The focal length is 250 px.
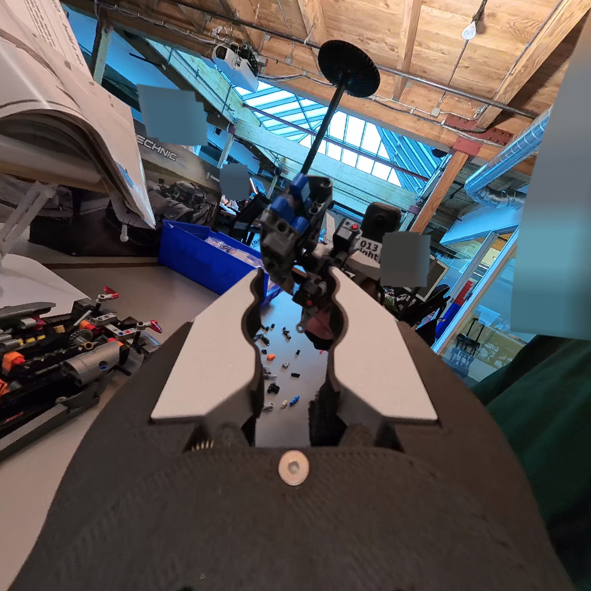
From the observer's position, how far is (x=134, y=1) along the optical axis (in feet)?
14.565

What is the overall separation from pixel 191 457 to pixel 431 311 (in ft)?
7.235

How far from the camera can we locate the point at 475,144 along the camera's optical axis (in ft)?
11.541

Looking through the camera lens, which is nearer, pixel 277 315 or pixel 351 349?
pixel 351 349

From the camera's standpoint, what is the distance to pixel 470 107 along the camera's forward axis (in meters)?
3.482

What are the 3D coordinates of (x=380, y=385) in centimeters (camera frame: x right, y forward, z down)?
(2.4, 6.9, 2.5)

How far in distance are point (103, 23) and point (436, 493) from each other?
7697 millimetres

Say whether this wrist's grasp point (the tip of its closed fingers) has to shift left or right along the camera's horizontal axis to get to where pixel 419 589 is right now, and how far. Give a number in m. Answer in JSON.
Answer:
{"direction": "right", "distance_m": 0.018}

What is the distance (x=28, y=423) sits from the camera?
0.593 feet

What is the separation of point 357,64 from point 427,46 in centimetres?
263.1

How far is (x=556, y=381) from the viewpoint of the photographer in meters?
0.258

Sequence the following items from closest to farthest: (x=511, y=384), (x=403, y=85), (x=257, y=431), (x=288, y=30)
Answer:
(x=257, y=431), (x=511, y=384), (x=403, y=85), (x=288, y=30)

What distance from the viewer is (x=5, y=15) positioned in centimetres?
21.9

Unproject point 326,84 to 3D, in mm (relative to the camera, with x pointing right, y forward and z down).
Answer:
(502, 3982, -3389)

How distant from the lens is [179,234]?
56.3 centimetres

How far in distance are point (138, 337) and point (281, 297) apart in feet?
1.738

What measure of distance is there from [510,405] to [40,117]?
0.544 metres

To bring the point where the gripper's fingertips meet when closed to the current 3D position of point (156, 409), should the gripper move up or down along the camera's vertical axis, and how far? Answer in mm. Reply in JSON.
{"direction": "down", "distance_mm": 45}

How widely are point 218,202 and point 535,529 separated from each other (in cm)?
82.7

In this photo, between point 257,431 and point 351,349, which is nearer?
point 351,349

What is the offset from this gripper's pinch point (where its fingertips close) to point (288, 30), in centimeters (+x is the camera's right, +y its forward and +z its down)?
(-11.0, 361.4, -400.3)

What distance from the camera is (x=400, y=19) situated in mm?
2817

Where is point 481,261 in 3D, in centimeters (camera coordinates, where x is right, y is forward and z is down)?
(356.7, 475.3, -64.6)

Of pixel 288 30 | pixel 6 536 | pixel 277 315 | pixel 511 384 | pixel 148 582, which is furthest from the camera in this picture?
pixel 288 30

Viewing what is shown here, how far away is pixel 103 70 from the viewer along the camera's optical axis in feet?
16.185

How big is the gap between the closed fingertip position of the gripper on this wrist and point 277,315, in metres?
0.486
